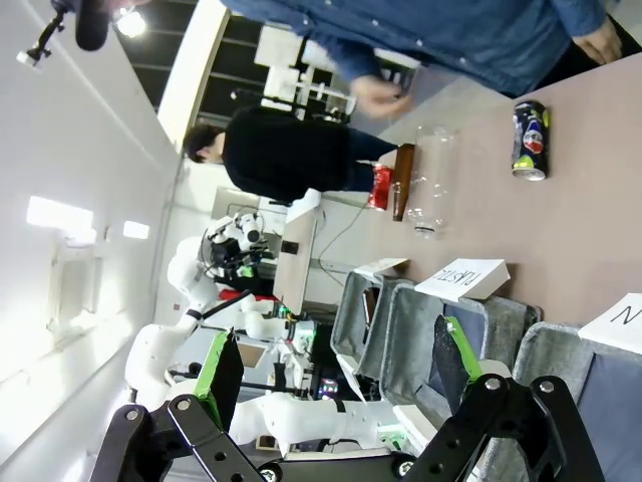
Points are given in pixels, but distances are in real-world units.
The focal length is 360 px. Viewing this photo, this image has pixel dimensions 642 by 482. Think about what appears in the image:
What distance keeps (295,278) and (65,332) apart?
1.971 m

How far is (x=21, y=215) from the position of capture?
1676 mm

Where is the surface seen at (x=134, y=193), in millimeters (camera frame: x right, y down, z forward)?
(-2043, -603, 3628)

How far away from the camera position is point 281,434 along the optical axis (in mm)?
848

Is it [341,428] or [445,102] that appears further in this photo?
[445,102]

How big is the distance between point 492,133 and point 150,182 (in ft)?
14.086

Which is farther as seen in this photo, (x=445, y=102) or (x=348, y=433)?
(x=445, y=102)

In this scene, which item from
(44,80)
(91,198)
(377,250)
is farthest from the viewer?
(91,198)

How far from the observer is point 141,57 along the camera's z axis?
15.428 ft

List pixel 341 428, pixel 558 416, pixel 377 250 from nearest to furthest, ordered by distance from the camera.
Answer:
pixel 558 416 → pixel 341 428 → pixel 377 250

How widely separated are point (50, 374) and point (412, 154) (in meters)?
2.830

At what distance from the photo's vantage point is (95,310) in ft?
9.623

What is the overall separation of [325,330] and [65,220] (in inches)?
80.50

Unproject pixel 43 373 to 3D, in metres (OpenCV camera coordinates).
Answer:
(-2.006, 0.899, 1.987)

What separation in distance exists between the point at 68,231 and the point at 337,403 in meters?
2.458

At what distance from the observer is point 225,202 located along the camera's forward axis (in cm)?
547.5

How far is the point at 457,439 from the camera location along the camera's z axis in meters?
0.079

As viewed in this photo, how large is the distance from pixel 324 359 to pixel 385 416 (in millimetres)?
1365

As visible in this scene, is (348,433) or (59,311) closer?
(348,433)

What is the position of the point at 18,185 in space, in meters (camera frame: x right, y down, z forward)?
(-1.781, -0.371, 1.599)

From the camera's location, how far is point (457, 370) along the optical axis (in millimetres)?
115

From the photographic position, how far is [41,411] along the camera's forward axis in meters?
1.916

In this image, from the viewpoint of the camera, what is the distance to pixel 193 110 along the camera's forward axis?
5.052 meters
